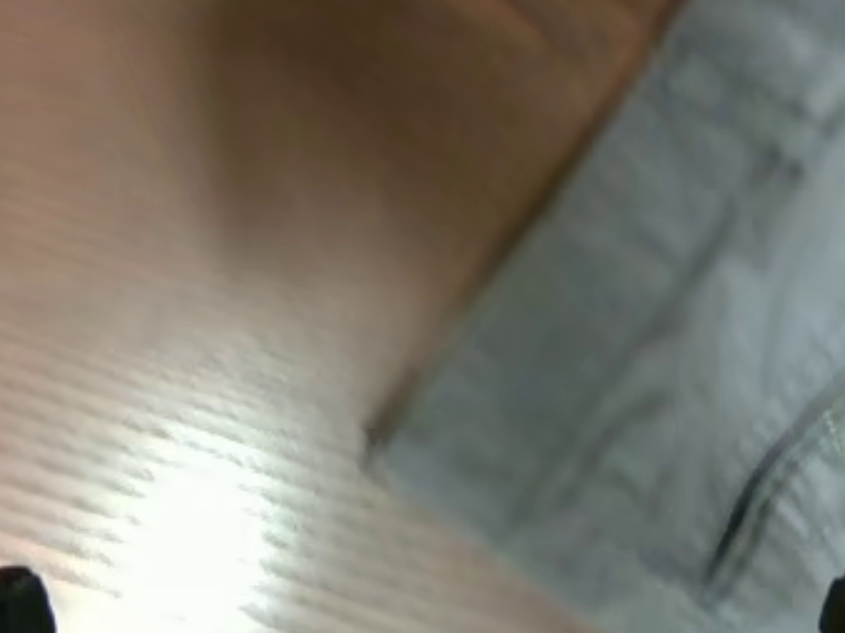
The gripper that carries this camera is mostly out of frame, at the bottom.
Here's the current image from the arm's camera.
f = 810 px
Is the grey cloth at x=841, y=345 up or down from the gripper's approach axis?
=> down
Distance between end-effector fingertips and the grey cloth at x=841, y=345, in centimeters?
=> 18.9 cm
